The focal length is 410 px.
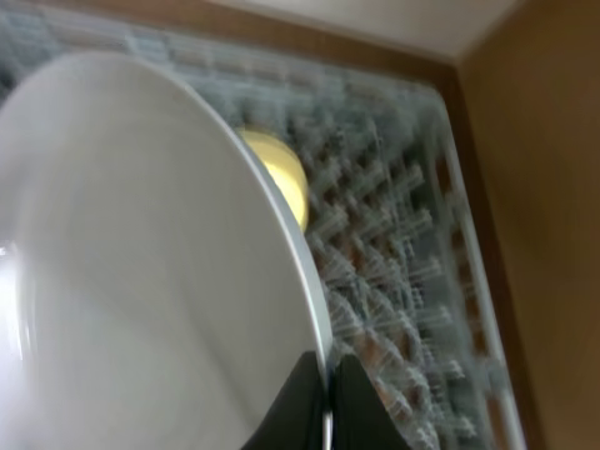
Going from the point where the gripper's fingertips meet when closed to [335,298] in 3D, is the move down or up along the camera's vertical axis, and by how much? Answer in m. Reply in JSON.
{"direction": "down", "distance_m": 0.045}

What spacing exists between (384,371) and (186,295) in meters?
0.337

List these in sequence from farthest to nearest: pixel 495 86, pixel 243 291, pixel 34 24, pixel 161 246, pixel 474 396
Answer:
1. pixel 495 86
2. pixel 474 396
3. pixel 34 24
4. pixel 161 246
5. pixel 243 291

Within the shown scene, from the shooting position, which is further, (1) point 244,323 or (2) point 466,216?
(2) point 466,216

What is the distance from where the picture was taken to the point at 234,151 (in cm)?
11.5

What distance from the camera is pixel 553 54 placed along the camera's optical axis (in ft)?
1.662

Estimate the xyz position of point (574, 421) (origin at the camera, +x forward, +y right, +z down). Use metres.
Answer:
(0.434, 0.307, 0.221)

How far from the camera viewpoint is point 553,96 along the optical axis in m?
0.501

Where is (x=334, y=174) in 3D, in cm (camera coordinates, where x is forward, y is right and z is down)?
(50.0, 4.3, -6.2)

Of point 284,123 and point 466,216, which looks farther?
point 284,123

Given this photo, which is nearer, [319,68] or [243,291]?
[243,291]

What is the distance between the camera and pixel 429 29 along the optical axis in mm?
627

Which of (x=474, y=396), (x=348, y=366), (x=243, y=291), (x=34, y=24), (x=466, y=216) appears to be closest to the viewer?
(x=348, y=366)

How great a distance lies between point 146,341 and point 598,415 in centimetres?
48.3

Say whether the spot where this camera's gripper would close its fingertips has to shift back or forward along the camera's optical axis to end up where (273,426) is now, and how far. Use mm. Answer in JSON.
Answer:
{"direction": "back", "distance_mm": 34}

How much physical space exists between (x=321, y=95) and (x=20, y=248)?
1.170ft

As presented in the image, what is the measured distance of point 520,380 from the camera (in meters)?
0.510

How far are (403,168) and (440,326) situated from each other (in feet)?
0.686

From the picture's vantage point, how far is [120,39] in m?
0.366

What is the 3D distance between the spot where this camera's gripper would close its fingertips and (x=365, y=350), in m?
0.355

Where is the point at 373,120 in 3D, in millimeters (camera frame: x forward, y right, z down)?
(511, 94, -133)

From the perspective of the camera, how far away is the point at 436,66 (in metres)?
0.684

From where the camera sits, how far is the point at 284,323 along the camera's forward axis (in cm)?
11.6

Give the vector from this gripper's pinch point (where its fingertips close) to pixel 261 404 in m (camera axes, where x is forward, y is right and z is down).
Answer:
(0.027, -0.016, 0.019)

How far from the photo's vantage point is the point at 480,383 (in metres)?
0.421

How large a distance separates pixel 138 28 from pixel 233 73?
0.094 m

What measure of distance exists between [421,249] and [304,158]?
0.182 metres
